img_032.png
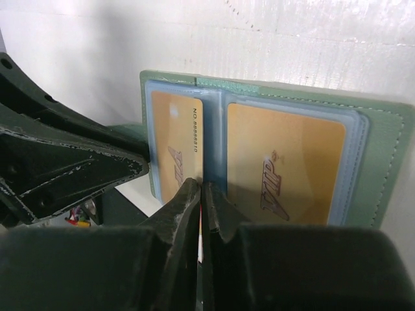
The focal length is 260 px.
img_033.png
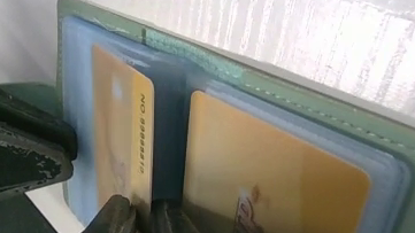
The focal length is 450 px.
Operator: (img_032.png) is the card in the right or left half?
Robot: right
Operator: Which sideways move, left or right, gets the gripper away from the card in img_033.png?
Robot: left
